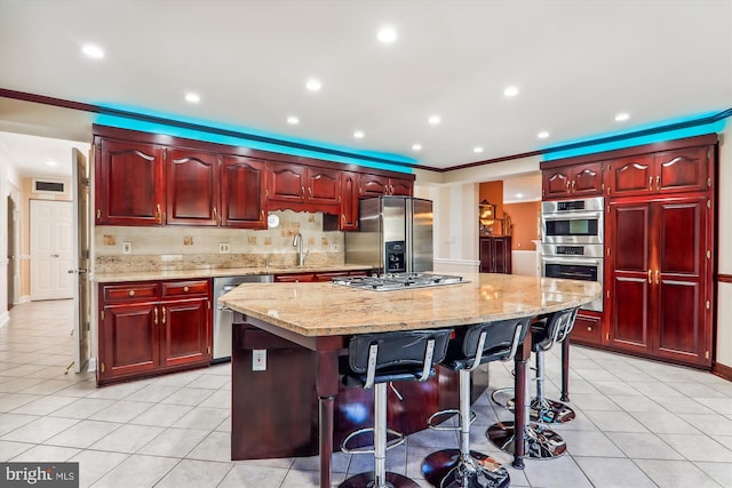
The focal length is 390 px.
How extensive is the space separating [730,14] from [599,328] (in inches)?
129

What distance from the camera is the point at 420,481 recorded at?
6.48 ft

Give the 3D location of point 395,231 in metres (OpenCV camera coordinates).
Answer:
(0.38, -0.17, 5.08)

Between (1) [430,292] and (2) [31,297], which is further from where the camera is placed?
(2) [31,297]

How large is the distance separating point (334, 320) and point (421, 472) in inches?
43.7

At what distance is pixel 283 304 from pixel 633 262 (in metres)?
3.92

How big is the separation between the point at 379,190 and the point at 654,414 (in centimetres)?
376

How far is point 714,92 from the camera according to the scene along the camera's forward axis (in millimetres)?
3053

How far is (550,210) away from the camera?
188 inches

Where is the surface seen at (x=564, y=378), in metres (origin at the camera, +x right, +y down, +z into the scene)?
(1.54, 1.05, 3.00)

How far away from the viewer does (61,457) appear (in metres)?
2.17

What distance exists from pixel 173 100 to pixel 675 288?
16.5ft

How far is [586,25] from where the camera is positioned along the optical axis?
214 cm

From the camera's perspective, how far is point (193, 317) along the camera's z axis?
3609 mm

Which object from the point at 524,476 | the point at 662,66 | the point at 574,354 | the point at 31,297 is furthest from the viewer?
the point at 31,297

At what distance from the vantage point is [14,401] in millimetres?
2920

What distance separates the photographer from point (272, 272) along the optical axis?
13.3 ft

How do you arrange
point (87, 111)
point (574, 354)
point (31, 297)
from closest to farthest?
point (87, 111) → point (574, 354) → point (31, 297)

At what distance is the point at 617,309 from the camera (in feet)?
13.9

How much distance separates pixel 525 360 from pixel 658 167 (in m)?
3.15

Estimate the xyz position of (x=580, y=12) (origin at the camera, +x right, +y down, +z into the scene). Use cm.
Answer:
(111, -121, 201)

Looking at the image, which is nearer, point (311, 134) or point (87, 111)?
point (87, 111)

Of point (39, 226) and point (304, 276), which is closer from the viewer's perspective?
point (304, 276)
